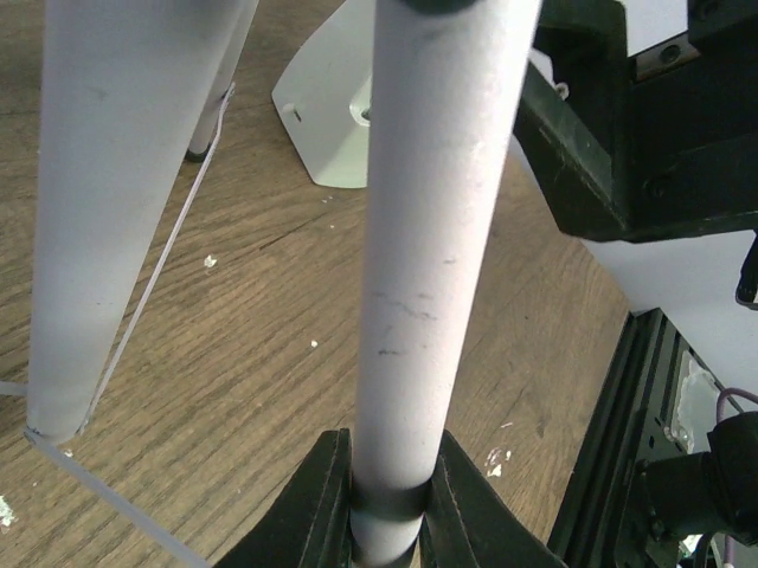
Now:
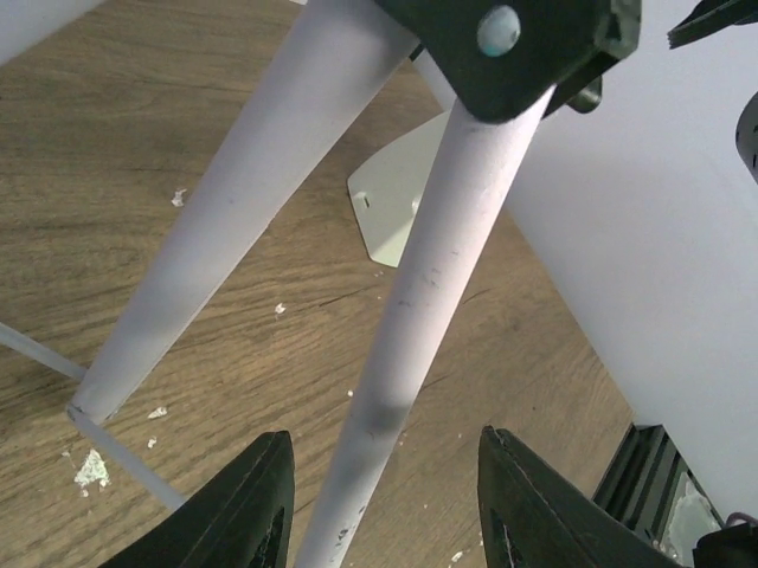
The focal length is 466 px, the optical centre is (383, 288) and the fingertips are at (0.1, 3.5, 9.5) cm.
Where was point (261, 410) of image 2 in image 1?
[205, 386]
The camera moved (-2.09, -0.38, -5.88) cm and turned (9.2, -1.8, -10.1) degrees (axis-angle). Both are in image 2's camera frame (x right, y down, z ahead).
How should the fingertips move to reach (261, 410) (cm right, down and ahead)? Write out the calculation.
In image 1: (205, 386)
Lens distortion: small
Corrected for the turn = (205, 386) rotated by (-9.2, 1.8, 10.1) degrees = (193, 432)
Disparity in x = 193 − 261 = -68 px
Pixels from centre = 193 − 383 = -190 px
Depth = (focal length × move right − pixels from centre × move ahead) ÷ disparity = (466 × (-2.09) − (-190) × (-5.88)) ÷ (-68) = (-973.94 − 1117.2) ÷ (-68) = -2091.14 ÷ (-68) = 30.8 cm
Right of the camera = (x − centre x) × depth ÷ focal length = (261 − 383) × 30.8 ÷ 466 = -8.1 cm
Down from the camera = (y − centre y) × depth ÷ focal length = (410 − 288) × 30.8 ÷ 466 = 8.1 cm
Offset = (right, down, depth) − fingertips = (-8.1, 8.1, 30.8) − (0.1, 3.5, 9.5) = (-8.2, 4.6, 21.3) cm
If I closed now, would that point be between the fingertips? no
